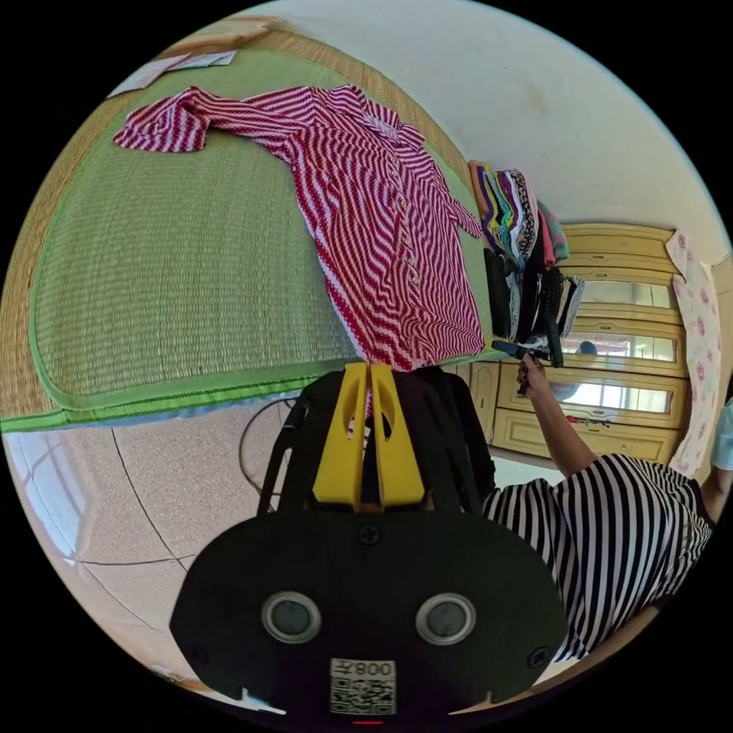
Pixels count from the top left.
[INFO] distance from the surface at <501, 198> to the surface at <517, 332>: 72 centimeters
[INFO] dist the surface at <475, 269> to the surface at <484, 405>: 133 centimeters
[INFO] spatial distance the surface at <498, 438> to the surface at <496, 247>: 146 centimeters
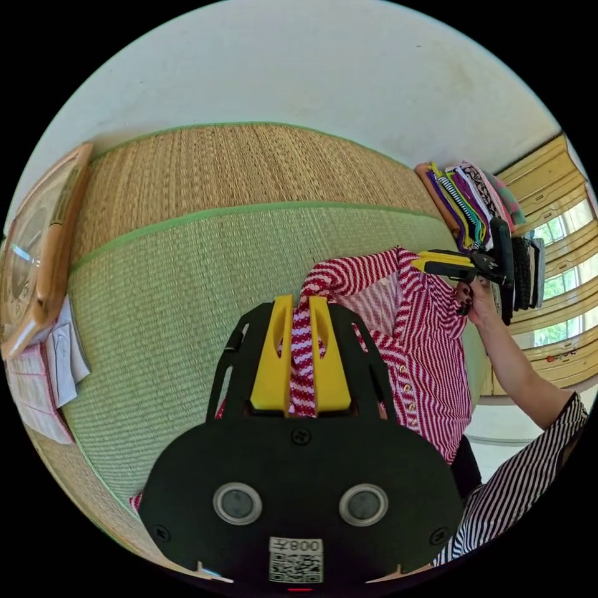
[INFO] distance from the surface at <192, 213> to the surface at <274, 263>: 13 centimeters
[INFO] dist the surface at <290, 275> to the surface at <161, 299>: 15 centimeters
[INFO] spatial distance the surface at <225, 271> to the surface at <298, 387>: 15 centimeters
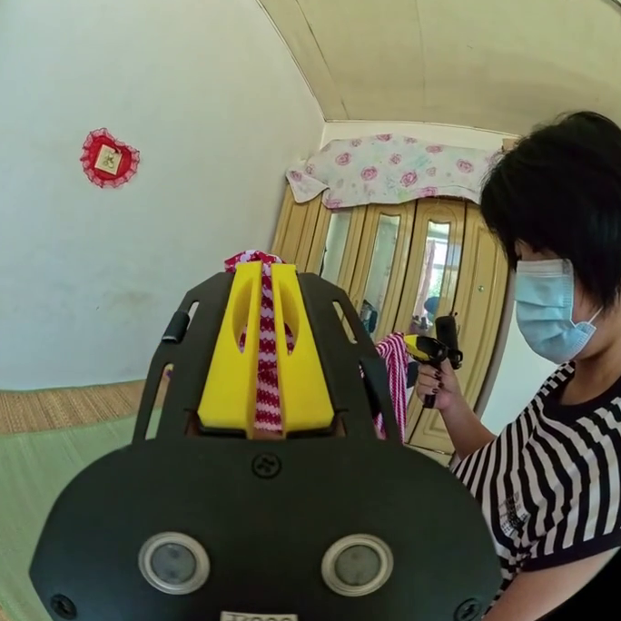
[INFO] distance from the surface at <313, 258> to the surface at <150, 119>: 148 centimeters
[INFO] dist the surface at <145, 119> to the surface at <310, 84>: 204 centimeters
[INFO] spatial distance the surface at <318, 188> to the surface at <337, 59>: 134 centimeters
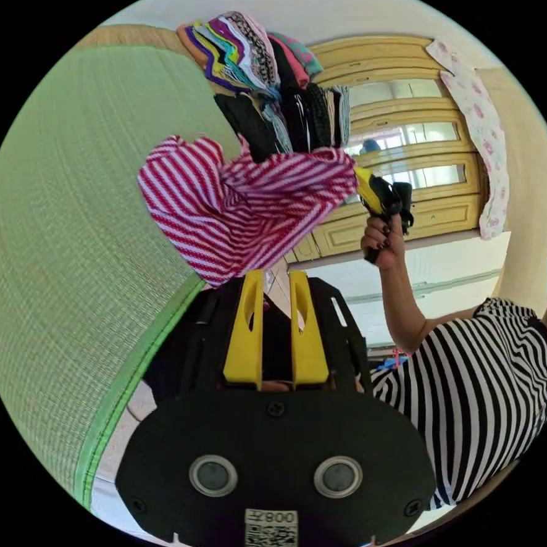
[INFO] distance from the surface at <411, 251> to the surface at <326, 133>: 129 centimeters
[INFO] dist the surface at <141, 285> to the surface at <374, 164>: 149 centimeters
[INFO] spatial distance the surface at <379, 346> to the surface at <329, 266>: 191 centimeters
